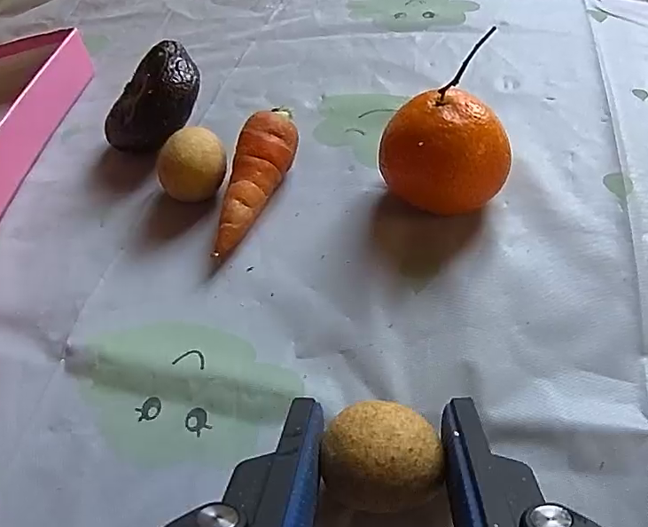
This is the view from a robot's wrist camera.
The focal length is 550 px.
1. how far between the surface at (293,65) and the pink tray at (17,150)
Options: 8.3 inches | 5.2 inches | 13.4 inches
5.2 inches
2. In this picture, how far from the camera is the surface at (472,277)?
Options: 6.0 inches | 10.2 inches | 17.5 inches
6.0 inches
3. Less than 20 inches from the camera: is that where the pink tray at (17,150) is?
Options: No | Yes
Yes
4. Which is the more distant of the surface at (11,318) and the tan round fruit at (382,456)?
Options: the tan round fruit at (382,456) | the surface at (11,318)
the surface at (11,318)
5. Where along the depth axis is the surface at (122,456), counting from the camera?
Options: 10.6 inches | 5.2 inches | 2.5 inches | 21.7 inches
5.2 inches
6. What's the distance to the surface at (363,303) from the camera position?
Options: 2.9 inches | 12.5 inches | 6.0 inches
6.0 inches
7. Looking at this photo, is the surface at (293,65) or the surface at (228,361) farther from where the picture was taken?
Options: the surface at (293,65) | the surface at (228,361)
the surface at (293,65)
